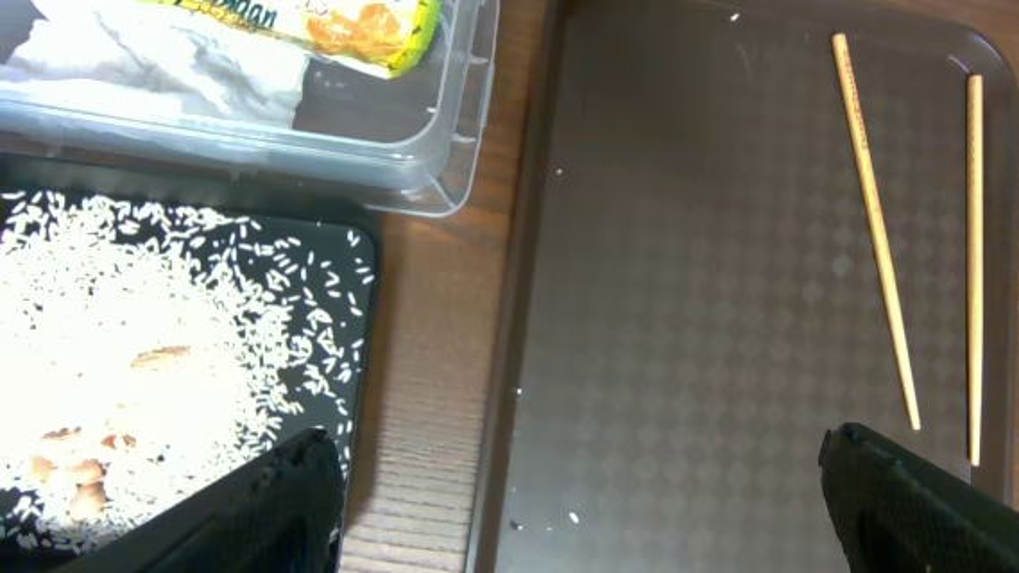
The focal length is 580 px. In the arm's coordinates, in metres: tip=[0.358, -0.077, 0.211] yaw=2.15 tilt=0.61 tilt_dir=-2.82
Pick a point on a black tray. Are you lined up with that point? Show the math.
Black tray: pixel (693, 342)
Going straight down, the gripper lands at: (502, 370)
Error right in the image ≈ 0.106 m
Error up in the image ≈ 0.014 m
Image right, in the arm's axes = (cos(yaw), sin(yaw)) = (cos(2.15), sin(2.15)) = (-0.547, 0.837)
Image up, in the arm's axes = (-sin(yaw), cos(yaw)) = (-0.837, -0.547)
Move = error right * image right + error up * image up = 0.106 * (-0.547, 0.837) + 0.014 * (-0.837, -0.547) = (-0.070, 0.081) m
Goal = tip + move = (0.358, -0.077) + (-0.070, 0.081) = (0.288, 0.004) m
Distance to move = sqrt((-0.070)^2 + 0.081^2) = 0.107 m
Lined up (within 0.02 m)? 0.107 >= 0.02, so no
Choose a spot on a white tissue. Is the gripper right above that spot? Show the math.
White tissue: pixel (133, 59)
Going straight down, the gripper lands at: (502, 370)
Error right in the image ≈ -0.175 m
Error up in the image ≈ 0.145 m
Image right, in the arm's axes = (cos(yaw), sin(yaw)) = (cos(2.15), sin(2.15)) = (-0.547, 0.837)
Image up, in the arm's axes = (-sin(yaw), cos(yaw)) = (-0.837, -0.547)
Move = error right * image right + error up * image up = -0.175 * (-0.547, 0.837) + 0.145 * (-0.837, -0.547) = (-0.026, -0.226) m
Goal = tip + move = (0.358, -0.077) + (-0.026, -0.226) = (0.332, -0.303) m
Distance to move = sqrt((-0.026)^2 + (-0.226)^2) = 0.227 m
Lined up (within 0.02 m)? 0.227 >= 0.02, so no
